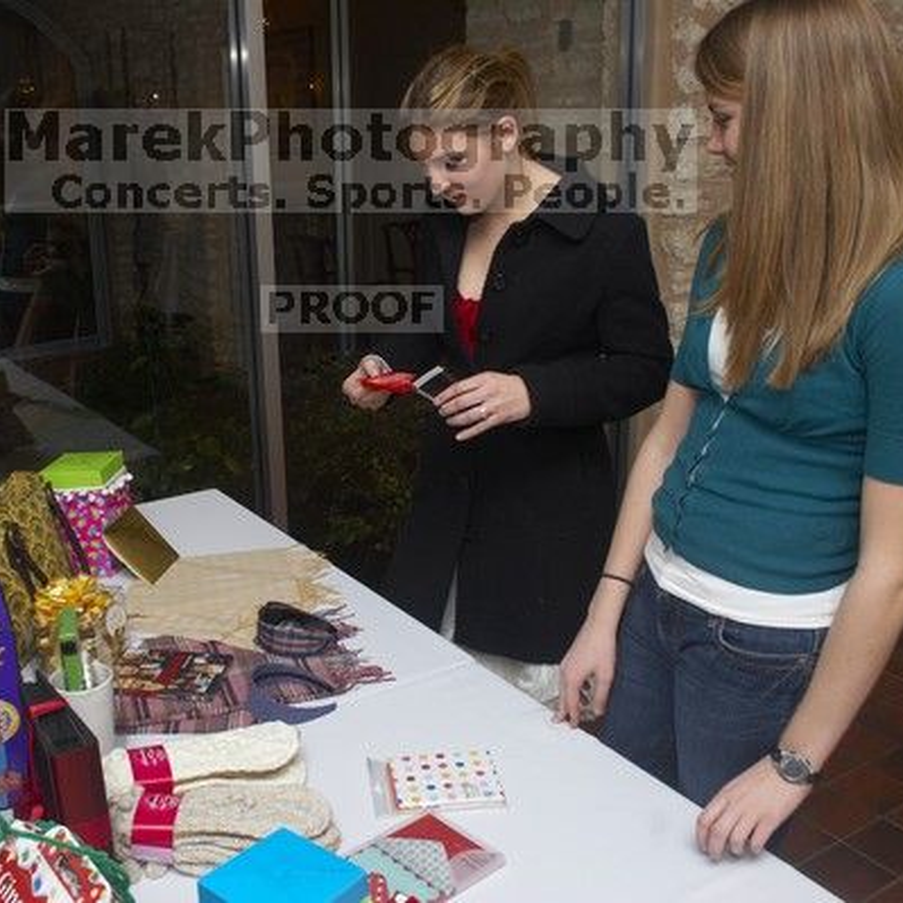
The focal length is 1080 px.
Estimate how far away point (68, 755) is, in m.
1.098
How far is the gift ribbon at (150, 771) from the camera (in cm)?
122.7
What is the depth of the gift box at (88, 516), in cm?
191.0
